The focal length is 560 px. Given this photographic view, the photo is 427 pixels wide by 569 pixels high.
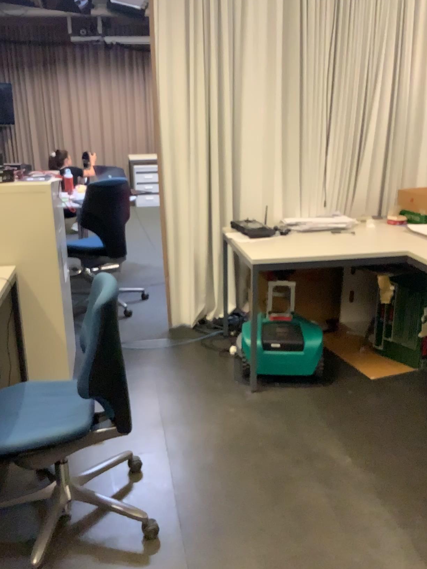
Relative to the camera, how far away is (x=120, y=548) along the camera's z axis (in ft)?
6.35

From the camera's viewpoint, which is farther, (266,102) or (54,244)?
(266,102)

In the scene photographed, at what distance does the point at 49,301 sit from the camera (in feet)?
9.28

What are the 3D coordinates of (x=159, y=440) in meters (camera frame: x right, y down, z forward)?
(-0.25, 0.72, 2.57)

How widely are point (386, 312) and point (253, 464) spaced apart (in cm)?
143

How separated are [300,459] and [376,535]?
488mm

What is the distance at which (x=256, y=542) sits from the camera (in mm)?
1962

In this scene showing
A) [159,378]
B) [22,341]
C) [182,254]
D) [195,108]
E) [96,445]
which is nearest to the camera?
[96,445]

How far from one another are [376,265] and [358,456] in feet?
3.59

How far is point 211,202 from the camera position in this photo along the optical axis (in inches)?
147

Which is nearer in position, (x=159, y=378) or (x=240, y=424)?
(x=240, y=424)

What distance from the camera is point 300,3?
11.1ft

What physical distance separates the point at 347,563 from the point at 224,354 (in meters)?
1.72

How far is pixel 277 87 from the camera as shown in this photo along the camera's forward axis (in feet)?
11.5

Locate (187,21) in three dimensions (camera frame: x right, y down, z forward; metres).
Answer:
(-0.15, -1.56, 3.31)

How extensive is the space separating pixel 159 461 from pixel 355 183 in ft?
7.57

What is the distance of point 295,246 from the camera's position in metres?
3.04

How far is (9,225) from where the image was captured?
8.83ft

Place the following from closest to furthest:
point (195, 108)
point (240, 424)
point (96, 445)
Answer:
1. point (96, 445)
2. point (240, 424)
3. point (195, 108)

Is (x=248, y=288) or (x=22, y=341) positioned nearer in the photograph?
(x=22, y=341)

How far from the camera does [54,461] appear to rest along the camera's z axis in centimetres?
205

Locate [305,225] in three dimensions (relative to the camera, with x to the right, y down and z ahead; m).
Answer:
(0.55, -0.35, 3.33)

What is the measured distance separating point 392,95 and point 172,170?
150cm
